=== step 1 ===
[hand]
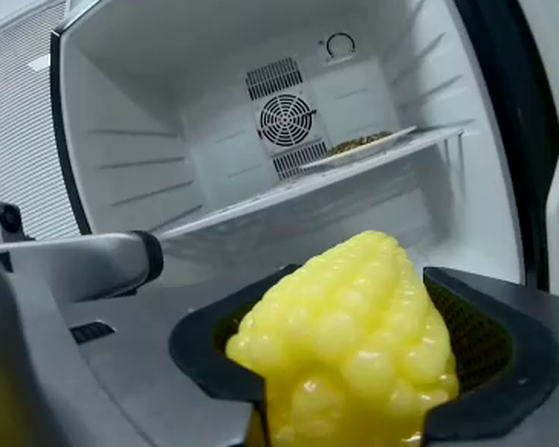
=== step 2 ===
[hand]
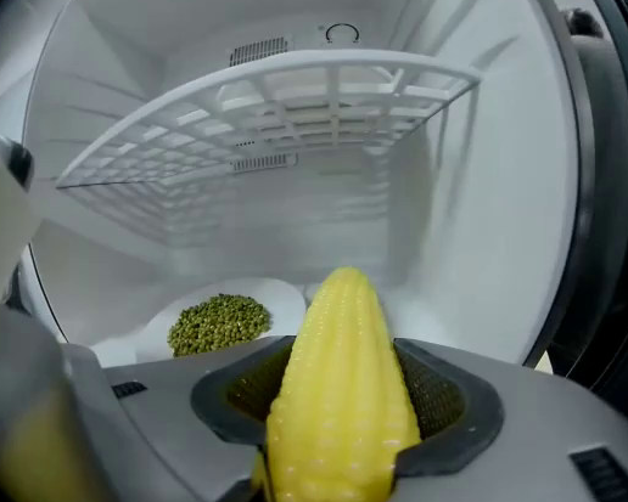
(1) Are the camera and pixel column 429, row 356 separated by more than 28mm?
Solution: yes
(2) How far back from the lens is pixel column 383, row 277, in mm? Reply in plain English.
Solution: Its depth is about 217mm.
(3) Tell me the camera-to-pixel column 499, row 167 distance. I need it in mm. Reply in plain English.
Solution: I'd say 50mm.
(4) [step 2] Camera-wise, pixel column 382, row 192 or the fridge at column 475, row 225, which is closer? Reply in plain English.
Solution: The fridge at column 475, row 225 sits closer.
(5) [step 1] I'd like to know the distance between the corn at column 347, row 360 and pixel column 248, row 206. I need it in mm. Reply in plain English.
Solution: 163mm or so.
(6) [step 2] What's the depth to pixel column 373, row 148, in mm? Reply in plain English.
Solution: Around 210mm.
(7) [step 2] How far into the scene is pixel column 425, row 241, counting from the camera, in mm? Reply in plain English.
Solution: The camera is 126mm from pixel column 425, row 241.
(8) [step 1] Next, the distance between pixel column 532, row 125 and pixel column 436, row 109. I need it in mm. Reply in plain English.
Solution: 126mm
